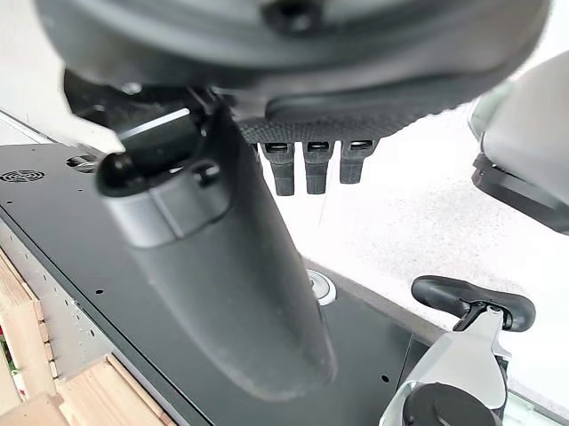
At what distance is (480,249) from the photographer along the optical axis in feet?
1.60

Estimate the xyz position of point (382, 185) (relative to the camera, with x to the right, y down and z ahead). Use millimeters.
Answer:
(197, -71, 536)

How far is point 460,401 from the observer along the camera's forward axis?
0.27 meters

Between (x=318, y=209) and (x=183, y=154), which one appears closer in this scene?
(x=183, y=154)

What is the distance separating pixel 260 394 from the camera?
0.08m

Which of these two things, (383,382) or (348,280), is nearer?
(383,382)

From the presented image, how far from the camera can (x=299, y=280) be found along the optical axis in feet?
0.24

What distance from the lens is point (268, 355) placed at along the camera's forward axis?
0.07 meters

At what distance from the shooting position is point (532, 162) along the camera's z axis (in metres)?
0.17

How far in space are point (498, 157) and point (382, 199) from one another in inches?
13.70

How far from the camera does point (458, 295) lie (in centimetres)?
50.9

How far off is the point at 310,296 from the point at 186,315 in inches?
1.36

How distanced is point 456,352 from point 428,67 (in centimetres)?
43.3

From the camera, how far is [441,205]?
0.50m

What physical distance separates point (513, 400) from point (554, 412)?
6.3 cm

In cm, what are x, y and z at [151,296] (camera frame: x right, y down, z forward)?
(-23.9, 13.7, 49.1)

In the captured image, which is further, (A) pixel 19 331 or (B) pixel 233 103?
(A) pixel 19 331
